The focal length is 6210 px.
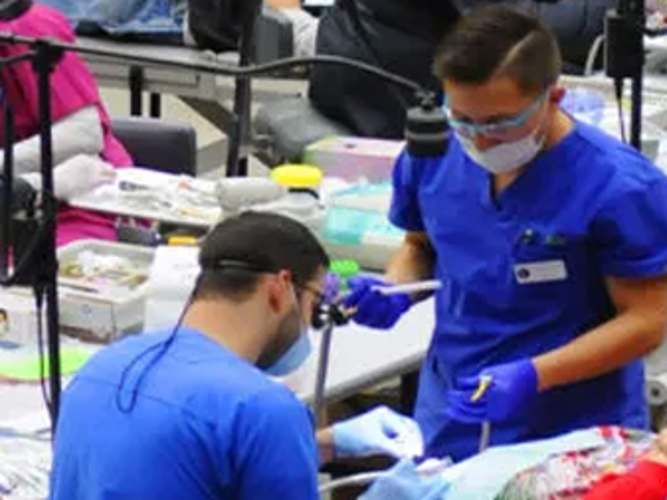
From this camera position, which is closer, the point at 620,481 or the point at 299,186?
the point at 620,481

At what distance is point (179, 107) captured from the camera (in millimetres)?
18535

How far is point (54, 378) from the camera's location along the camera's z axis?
9.48 m

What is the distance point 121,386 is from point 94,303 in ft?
8.06

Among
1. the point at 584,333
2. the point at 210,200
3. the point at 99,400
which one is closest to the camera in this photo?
the point at 99,400

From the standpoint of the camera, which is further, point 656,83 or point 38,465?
point 656,83

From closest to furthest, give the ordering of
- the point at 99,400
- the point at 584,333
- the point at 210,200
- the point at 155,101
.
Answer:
the point at 99,400, the point at 584,333, the point at 210,200, the point at 155,101

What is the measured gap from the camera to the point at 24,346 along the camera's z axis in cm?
1084

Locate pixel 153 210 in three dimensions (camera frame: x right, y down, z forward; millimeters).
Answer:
(-349, -77, 12052)

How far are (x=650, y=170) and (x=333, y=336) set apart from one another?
125 cm

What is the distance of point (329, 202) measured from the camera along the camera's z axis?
12055mm

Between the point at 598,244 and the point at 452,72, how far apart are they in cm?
42

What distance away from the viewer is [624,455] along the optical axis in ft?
29.5

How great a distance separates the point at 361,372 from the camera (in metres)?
10.6

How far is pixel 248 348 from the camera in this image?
333 inches

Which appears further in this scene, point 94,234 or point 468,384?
point 94,234

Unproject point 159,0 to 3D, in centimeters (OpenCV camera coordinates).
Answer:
(-42, -60, 1495)

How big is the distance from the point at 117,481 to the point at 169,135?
5.06 meters

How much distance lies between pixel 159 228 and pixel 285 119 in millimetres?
1344

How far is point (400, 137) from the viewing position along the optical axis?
13.4m

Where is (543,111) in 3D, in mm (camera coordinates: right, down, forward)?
(324, -214, 9601)

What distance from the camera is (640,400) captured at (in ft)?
33.0

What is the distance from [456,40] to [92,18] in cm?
554
